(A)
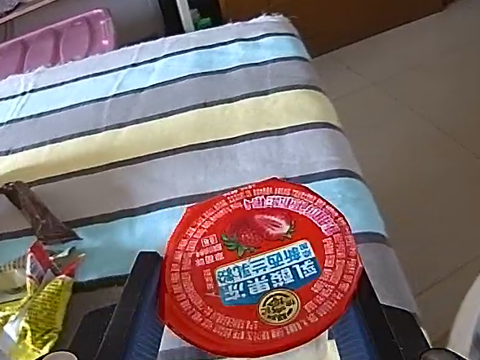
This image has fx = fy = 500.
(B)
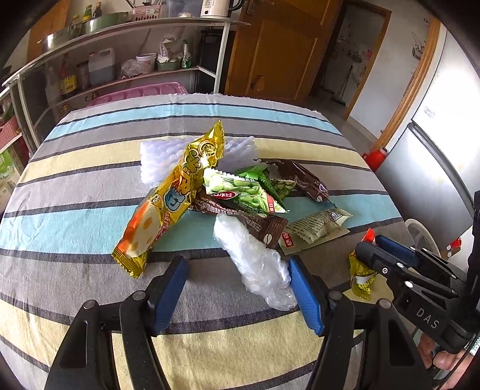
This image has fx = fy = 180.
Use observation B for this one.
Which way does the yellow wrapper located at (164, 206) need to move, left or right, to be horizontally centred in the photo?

right

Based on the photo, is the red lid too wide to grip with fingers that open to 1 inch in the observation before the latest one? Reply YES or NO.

YES

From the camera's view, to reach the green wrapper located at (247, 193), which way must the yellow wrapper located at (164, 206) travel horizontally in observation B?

right

